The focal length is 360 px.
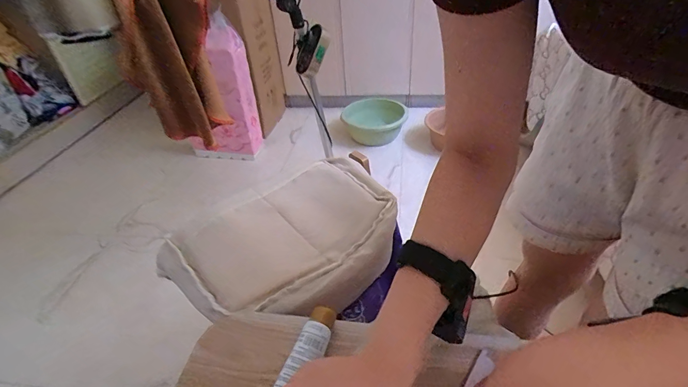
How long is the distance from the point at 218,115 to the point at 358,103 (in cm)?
121.2

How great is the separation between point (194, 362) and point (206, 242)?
0.194 m

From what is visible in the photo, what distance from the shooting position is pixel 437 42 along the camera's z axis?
2126 millimetres

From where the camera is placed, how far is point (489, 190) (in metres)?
0.334

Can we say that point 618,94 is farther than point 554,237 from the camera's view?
No

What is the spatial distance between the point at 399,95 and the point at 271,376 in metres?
2.125

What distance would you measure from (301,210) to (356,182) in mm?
110

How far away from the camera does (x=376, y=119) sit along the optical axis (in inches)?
85.33

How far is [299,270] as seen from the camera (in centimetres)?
51.4

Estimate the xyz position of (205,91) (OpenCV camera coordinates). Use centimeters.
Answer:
(-39.0, -28.8, 100.7)

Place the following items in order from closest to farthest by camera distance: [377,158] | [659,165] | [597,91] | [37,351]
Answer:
[659,165], [597,91], [37,351], [377,158]

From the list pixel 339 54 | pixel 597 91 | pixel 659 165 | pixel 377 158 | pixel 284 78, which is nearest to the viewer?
pixel 659 165

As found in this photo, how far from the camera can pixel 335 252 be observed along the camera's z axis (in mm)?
537

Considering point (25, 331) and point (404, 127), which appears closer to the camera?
point (25, 331)

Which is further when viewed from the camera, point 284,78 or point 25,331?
point 284,78

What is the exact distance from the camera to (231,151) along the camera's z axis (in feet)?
6.785

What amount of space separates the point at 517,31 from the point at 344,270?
1.158 feet

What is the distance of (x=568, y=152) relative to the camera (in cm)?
47.8

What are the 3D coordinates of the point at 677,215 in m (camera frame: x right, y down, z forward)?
(0.353, 0.023, 0.380)

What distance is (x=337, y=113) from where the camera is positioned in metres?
2.040

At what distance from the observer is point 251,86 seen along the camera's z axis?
72.36 inches

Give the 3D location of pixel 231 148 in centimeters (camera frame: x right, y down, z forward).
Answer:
(-64.7, -26.0, 206.6)

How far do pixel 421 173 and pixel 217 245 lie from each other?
4.524 ft
